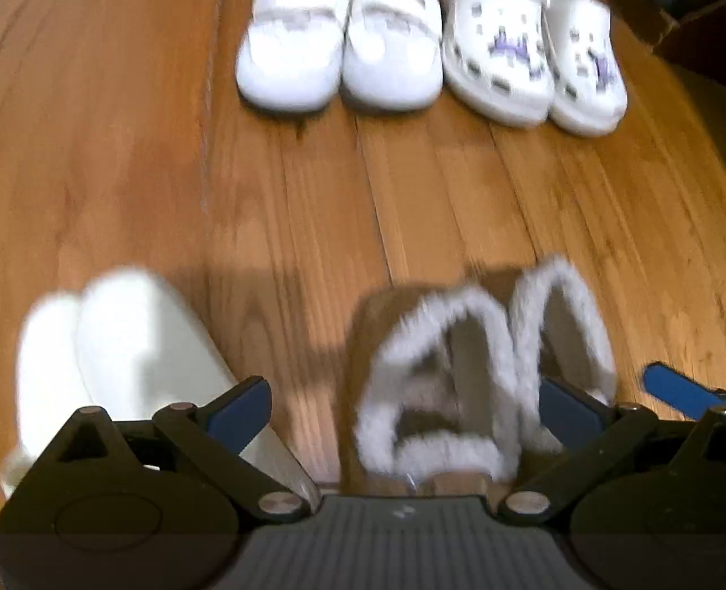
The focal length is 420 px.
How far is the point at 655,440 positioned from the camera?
0.072m

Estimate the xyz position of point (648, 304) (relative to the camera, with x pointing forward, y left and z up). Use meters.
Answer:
(0.331, -0.270, -0.010)

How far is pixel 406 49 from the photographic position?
0.321 meters

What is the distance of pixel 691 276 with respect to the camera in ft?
1.162

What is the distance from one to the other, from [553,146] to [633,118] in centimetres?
18.2

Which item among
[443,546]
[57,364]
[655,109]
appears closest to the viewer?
[443,546]

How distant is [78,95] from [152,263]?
21.6 centimetres

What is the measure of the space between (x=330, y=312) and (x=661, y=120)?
52.6cm

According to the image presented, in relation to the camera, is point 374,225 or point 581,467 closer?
point 581,467

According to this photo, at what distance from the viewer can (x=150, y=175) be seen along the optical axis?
0.958 ft

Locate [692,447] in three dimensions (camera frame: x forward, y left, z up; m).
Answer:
(0.059, -0.064, -0.031)

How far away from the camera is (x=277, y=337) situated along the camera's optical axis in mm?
273

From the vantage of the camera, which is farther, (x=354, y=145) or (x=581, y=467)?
(x=354, y=145)

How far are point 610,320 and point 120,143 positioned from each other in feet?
1.473

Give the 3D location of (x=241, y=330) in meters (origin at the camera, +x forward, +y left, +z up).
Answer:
(0.270, 0.081, -0.024)

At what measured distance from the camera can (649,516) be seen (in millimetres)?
46

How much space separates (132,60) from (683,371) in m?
0.632

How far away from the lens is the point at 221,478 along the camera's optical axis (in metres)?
0.068

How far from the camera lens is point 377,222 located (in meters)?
0.310

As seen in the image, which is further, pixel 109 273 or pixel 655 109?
pixel 655 109

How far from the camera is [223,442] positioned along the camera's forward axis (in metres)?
0.102

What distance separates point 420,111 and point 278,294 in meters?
0.211

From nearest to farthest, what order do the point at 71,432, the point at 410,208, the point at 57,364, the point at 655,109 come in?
the point at 71,432 < the point at 57,364 < the point at 410,208 < the point at 655,109
